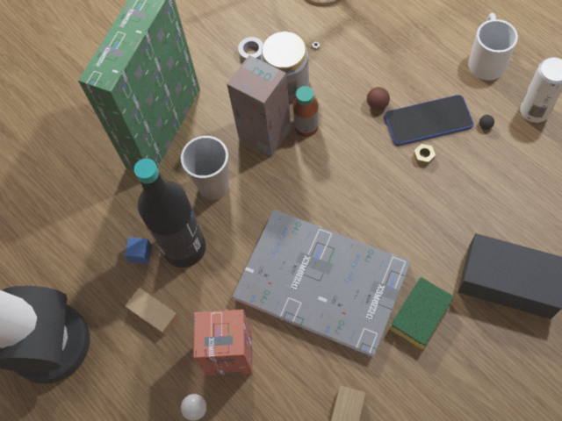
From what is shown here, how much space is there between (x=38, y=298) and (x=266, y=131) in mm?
460

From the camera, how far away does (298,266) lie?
1220mm

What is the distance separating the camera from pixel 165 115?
128.7 centimetres

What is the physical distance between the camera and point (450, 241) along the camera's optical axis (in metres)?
1.248

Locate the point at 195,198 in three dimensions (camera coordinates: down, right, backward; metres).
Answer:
(-0.021, -0.153, -1.309)

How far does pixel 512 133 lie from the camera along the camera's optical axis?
52.18 inches

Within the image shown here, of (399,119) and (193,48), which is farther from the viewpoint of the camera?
(193,48)

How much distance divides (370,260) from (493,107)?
0.391m

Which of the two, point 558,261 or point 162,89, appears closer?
point 558,261

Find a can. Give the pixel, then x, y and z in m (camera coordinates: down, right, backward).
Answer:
(543, 91), at (-0.202, 0.445, -1.241)

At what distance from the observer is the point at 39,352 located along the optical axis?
1075mm

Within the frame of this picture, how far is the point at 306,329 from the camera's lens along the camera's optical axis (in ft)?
3.929

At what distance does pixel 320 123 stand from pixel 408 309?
39.2 centimetres

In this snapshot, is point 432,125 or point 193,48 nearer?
point 432,125

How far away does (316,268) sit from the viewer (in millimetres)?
1217

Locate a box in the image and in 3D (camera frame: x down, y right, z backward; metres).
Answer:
[142,80], at (-0.206, -0.219, -1.155)

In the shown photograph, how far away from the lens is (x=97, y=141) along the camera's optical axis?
136.8 cm

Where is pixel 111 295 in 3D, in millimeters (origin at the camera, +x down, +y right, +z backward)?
(144, -289, -1244)

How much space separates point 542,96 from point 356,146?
33.1cm
